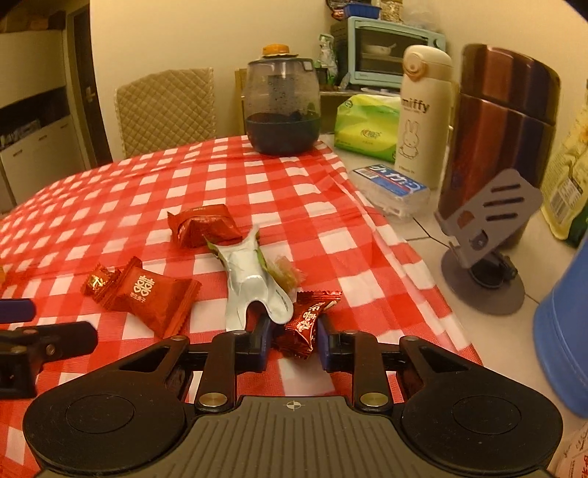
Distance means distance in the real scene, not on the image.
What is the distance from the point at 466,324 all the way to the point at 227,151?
43.7 cm

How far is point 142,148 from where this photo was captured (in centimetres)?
96.1

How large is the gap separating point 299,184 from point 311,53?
110.5 cm

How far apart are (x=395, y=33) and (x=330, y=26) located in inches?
13.22

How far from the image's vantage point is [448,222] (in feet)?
0.653

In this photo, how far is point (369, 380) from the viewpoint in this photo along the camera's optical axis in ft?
0.214

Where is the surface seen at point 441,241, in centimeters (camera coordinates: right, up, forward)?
(14.4, 1.2, 24.1)

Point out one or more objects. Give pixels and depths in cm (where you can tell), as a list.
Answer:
- green tissue pack [368, 127]: 40.2 cm
- small dark-red candy [307, 324]: 13.3 cm
- silver-green wrapper [250, 279]: 16.5 cm
- blue container [562, 338]
- white miffy bottle [423, 114]: 26.7 cm
- small red-gold candy [97, 281]: 18.4 cm

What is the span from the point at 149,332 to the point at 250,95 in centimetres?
36.7

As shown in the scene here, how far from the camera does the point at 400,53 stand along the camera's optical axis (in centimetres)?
84.3

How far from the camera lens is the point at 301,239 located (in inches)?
9.42

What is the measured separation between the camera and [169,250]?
0.236m

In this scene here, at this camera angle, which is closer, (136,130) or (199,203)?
(199,203)

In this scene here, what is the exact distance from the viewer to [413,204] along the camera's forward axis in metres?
0.262

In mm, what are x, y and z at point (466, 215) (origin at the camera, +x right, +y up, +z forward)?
(137, 30, 187)

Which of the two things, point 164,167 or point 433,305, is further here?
point 164,167

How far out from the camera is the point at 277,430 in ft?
0.155
